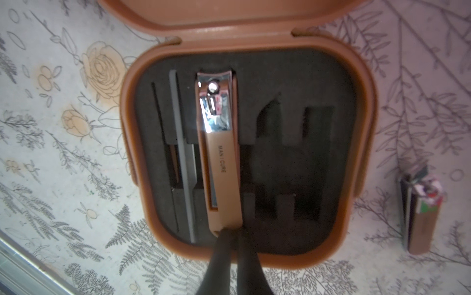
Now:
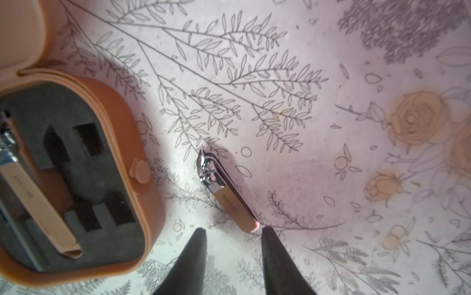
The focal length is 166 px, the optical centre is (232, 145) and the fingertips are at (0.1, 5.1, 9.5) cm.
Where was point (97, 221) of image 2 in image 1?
[274, 210]
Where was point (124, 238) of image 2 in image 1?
[295, 234]
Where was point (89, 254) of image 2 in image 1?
[247, 239]
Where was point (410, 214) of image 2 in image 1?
out of view
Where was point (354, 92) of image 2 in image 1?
out of view
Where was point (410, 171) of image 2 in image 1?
out of view
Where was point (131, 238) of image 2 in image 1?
[304, 236]
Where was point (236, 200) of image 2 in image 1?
[432, 224]
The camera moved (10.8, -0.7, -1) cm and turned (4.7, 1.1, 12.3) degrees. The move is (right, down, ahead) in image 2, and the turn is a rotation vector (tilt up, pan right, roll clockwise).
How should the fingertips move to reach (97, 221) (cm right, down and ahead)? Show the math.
Match in image 1: (274, 210)
Lens distortion: small
Corrected for the turn = (274, 210) rotated by (-4.7, -1.1, -12.3) degrees = (287, 215)
Disparity in x = 287 - 97 = 190 px
Pixels from centre = 287 - 232 = 55 px
Depth = (focal length * move right - pixels from centre * move ahead) / disparity = (166 * 10.8 - 55 * (-1)) / 190 = (1792.8 - (-55)) / 190 = 1847.8 / 190 = 9.7 cm
Right of the camera: about -7.9 cm
Down from the camera: about 4.1 cm
From the fingertips = (right, down, depth) - fingertips = (-7.9, 4.1, 9.7) - (0.1, 5.1, 9.5) = (-8.0, -1.0, 0.2) cm
Would the fingertips close on that exact spot? no
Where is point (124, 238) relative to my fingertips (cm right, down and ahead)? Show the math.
Match in image 1: (295, 234)
Lens distortion: small
Corrected for the turn = (295, 234) rotated by (-4.7, -1.1, -12.3) degrees = (314, 235)
Disparity in x = 314 - 124 = 190 px
Pixels from centre = 314 - 232 = 82 px
Depth = (focal length * move right - pixels from centre * move ahead) / disparity = (166 * 10.8 - 82 * (-1)) / 190 = (1792.8 - (-82)) / 190 = 1874.8 / 190 = 9.9 cm
Right of the camera: about -6.5 cm
Down from the camera: about 5.2 cm
From the fingertips = (right, down, depth) - fingertips = (-6.5, 5.2, 9.9) - (0.1, 5.1, 9.5) = (-6.6, 0.1, 0.4) cm
Would the fingertips close on that exact spot? no
